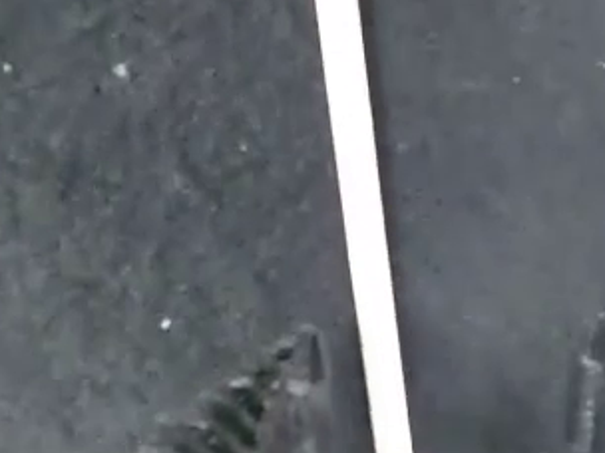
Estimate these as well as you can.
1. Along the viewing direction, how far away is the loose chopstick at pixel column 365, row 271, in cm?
about 14.0 cm
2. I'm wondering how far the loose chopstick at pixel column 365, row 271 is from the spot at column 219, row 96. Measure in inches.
about 1.3 in
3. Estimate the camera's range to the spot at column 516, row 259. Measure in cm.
about 14.2 cm
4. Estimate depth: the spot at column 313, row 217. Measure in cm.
about 13.8 cm
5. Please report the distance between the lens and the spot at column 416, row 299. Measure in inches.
about 5.6 in
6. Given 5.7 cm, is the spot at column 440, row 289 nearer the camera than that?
no
